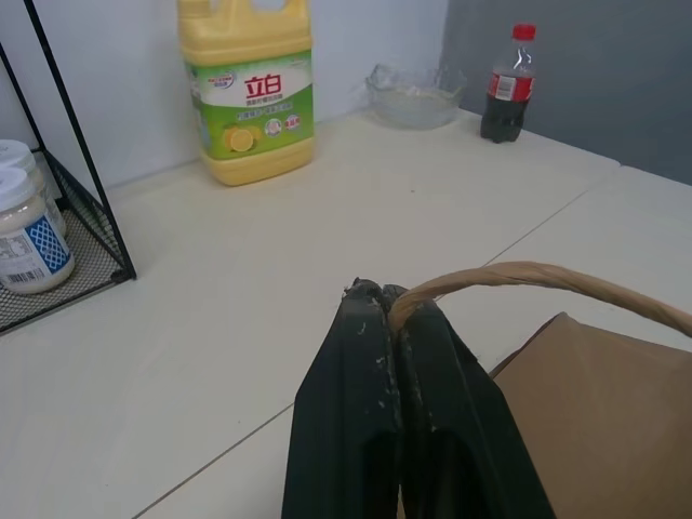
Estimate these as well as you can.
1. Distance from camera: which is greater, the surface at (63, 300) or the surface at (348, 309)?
the surface at (63, 300)
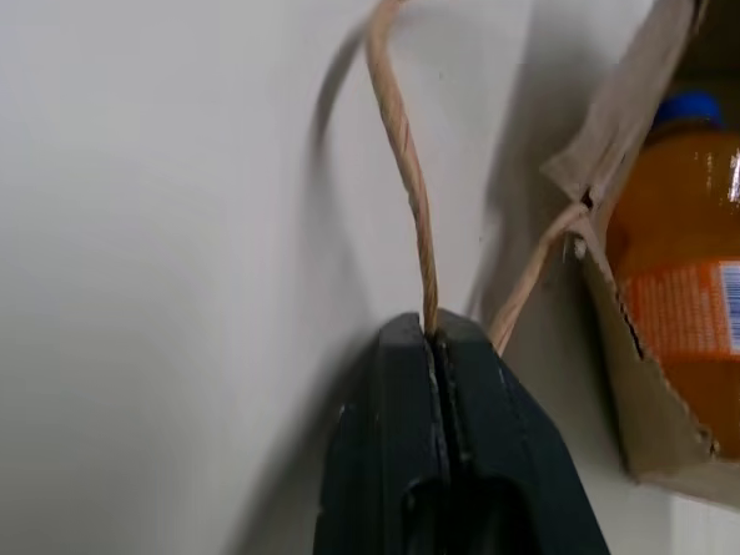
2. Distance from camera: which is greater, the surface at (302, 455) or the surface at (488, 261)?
the surface at (488, 261)
